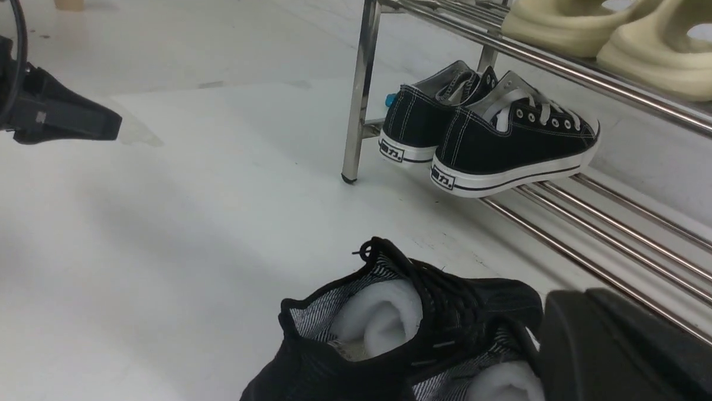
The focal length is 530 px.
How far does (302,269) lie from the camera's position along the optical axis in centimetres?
50.7

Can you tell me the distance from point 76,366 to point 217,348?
0.321 ft

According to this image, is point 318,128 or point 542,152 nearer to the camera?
point 542,152

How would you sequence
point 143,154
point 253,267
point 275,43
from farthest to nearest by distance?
1. point 275,43
2. point 143,154
3. point 253,267

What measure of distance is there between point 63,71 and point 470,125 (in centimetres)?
67.1

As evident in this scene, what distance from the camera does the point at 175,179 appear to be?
0.615 meters

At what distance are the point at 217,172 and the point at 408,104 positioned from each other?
0.248m

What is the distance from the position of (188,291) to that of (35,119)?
0.180 meters

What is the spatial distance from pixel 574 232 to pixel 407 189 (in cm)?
19.9

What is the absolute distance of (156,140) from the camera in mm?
693

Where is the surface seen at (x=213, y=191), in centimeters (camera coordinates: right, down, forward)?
(-16.1, -1.0, 60.3)

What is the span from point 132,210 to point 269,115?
309 mm

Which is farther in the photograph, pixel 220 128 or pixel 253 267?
pixel 220 128

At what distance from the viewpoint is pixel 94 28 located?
1051mm

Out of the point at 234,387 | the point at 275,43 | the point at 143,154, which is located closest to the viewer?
the point at 234,387

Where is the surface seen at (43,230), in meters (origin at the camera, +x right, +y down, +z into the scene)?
(-0.294, 0.028, 0.507)

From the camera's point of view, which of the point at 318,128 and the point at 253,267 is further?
the point at 318,128

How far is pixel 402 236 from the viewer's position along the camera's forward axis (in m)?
0.569

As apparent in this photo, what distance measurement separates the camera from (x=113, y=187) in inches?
23.03

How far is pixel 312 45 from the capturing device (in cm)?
114.2

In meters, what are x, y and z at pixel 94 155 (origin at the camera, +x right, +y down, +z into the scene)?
(-0.309, -0.053, 0.637)

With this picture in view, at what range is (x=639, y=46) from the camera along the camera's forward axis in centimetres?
38.8

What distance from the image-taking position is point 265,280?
487 millimetres
